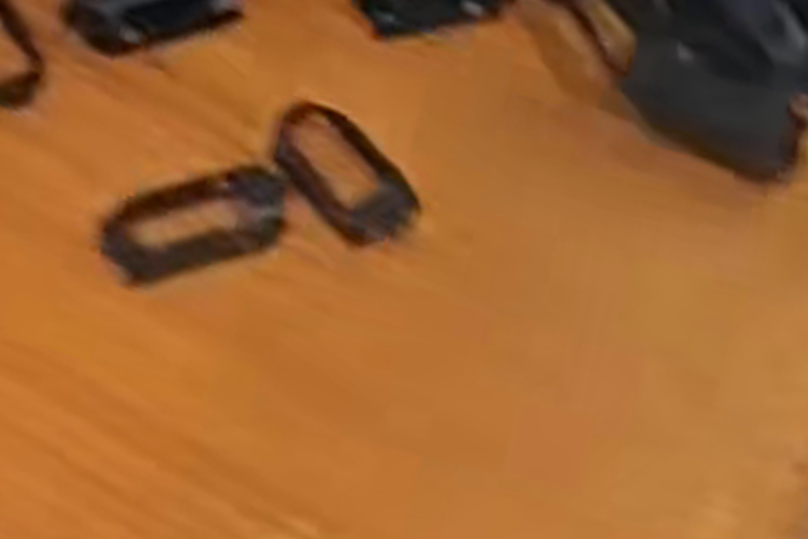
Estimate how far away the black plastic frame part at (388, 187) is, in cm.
43.9
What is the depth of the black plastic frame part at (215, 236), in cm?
41.9
